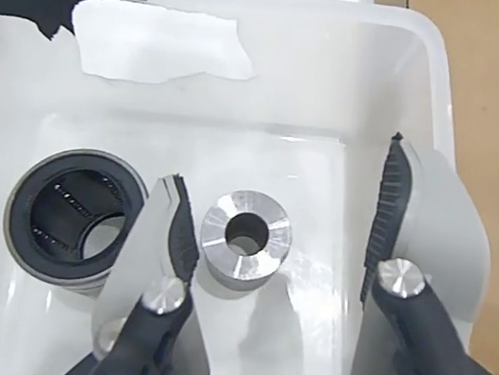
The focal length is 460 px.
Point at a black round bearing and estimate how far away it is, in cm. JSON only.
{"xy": [62, 224], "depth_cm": 20.1}
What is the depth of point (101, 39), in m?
0.199
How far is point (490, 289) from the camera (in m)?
0.255
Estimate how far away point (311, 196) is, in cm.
26.1
